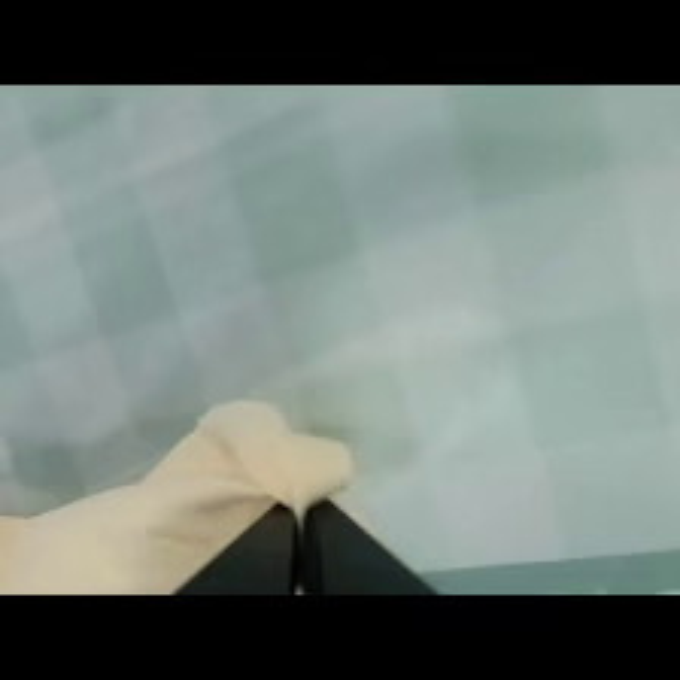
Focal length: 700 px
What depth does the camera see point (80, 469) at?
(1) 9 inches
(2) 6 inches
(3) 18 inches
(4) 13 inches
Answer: 4
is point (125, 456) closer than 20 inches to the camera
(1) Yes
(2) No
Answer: 1
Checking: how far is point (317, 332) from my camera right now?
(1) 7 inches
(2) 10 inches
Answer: 2
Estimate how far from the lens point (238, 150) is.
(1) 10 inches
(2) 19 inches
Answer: 1
